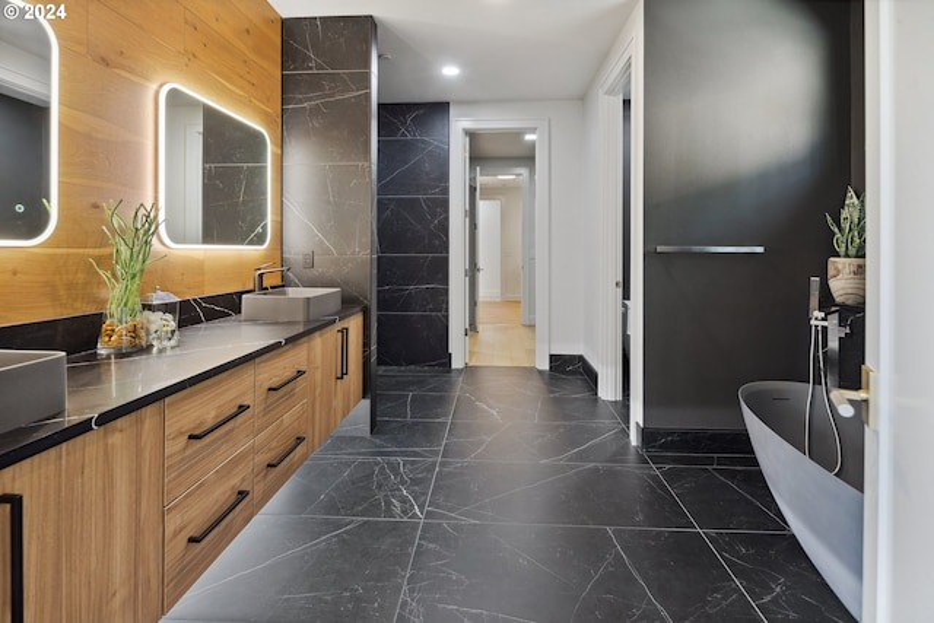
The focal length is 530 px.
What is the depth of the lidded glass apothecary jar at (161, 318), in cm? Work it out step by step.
Edge pixels: (158, 287), (158, 350)
Physical span: about 21.4 cm
Span in pixels = 350 - 287 = 63 px
Depth = focal length * physical span / span in pixels = 530 * 21.4 / 63 = 180.0 cm
